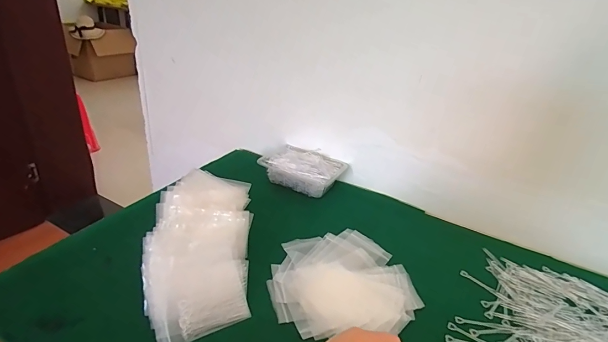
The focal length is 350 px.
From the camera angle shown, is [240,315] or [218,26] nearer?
[240,315]

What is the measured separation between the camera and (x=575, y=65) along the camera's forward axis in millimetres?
591

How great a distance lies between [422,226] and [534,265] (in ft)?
0.65

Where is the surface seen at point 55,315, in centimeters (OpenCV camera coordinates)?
(-32.0, 18.5, 45.5)

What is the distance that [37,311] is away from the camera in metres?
0.46

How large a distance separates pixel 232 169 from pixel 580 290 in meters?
0.70

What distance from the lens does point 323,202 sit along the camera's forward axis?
2.463ft

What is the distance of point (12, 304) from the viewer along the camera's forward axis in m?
0.46

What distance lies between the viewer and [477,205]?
71.1cm

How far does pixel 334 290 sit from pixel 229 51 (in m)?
0.76

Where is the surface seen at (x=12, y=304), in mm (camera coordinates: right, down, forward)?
(-376, 172, 457)

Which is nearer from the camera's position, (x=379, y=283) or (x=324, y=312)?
(x=324, y=312)

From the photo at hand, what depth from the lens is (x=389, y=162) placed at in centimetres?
78.9

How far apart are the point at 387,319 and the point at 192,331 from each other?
0.856 ft

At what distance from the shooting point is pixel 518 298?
1.836ft

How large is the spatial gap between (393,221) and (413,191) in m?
0.10

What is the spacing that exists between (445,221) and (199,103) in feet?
2.46

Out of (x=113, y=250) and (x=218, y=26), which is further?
(x=218, y=26)

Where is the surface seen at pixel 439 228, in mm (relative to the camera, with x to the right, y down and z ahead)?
(274, 115, 714)

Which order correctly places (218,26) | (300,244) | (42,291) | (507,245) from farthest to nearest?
(218,26), (507,245), (300,244), (42,291)

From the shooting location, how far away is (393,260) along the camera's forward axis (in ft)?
1.98

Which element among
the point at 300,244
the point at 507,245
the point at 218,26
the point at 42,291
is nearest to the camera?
the point at 42,291

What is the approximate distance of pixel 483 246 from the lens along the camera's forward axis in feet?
2.20
